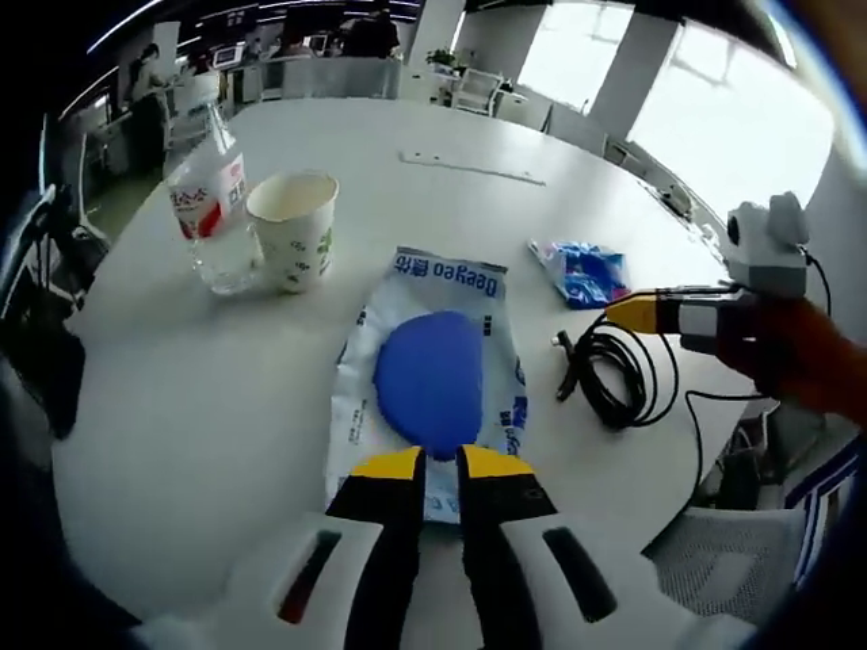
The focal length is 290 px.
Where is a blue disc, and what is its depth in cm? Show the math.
Position in the image: (428, 362)
Opposite edges: (375, 385), (481, 385)
Span in the image = 481 - 375 = 106 px
Real span: about 7.1 cm
Depth = focal length * real span / span in the image = 290 * 7.1 / 106 = 19.4 cm
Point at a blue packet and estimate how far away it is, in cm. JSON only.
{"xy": [585, 271], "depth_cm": 31.7}
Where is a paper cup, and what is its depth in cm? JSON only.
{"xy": [290, 206], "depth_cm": 19.1}
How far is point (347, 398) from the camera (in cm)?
16.4
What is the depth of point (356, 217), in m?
0.287
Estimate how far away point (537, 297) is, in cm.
27.9
